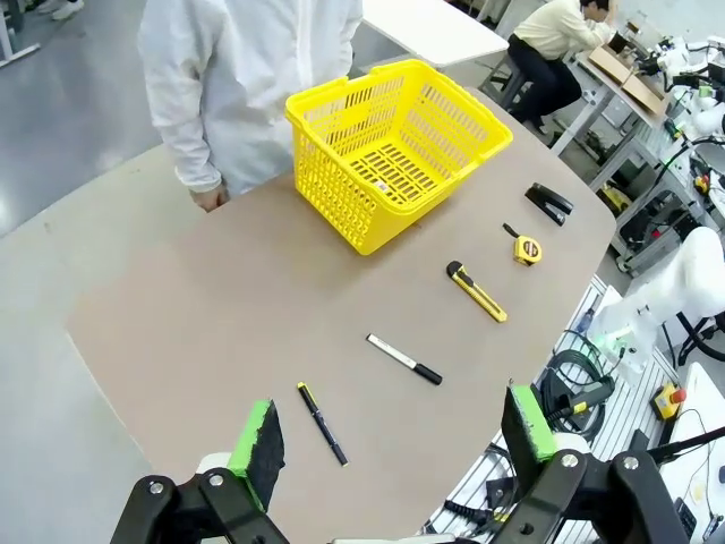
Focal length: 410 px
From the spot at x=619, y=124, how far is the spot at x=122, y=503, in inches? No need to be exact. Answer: Approximately 154 inches.
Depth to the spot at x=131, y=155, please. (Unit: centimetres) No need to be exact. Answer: Somewhere near 174 centimetres.
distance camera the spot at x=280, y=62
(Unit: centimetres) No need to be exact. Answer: Somewhere near 67 centimetres.
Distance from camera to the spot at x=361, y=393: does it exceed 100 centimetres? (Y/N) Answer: N.
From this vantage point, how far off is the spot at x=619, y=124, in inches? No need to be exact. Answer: It's roughly 108 inches from the lens.
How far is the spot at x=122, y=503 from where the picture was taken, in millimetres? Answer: About 1063 millimetres from the camera.
